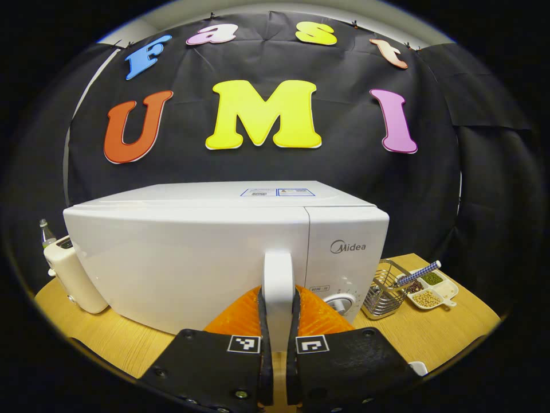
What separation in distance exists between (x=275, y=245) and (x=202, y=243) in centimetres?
5.3

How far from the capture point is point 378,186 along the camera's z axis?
20.38 inches

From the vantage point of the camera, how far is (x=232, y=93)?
1.499ft

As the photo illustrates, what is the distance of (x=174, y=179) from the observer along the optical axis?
1.567ft

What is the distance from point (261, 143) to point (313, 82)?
308mm

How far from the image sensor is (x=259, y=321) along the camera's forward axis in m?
0.08

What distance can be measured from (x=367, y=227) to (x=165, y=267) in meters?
0.17

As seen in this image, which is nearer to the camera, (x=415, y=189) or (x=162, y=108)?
(x=162, y=108)

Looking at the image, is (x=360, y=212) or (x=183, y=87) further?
(x=183, y=87)

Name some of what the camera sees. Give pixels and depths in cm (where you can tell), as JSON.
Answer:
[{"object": "wire basket", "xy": [384, 283]}, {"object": "bottle", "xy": [44, 229]}, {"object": "white toaster", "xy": [71, 276]}, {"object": "white microwave", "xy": [193, 253], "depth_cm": 12.4}, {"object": "wooden table", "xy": [100, 338]}]

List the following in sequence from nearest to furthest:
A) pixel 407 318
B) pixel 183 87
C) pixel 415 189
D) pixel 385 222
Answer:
pixel 385 222, pixel 407 318, pixel 183 87, pixel 415 189

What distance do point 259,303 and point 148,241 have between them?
0.10 meters

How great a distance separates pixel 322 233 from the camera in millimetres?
125

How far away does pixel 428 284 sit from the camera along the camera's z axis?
26.3 centimetres

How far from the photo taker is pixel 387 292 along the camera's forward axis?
0.749ft

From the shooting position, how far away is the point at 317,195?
7.43 inches

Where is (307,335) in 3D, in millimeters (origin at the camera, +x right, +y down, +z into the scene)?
(15, 71, 67)

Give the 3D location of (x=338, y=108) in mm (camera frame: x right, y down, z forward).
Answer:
(200, -356, 482)
